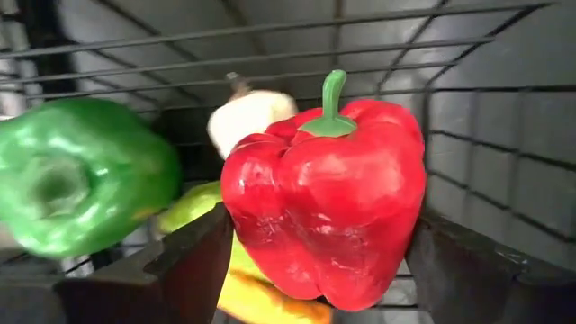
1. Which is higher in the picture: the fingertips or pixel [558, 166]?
pixel [558, 166]
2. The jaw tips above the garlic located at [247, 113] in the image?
no
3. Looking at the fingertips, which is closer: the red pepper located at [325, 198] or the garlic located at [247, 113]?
red pepper
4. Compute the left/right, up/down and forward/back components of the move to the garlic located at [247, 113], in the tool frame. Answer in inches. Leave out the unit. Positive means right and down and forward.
-1.2, -1.2, 1.9
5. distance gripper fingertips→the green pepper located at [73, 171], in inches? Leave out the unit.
4.2
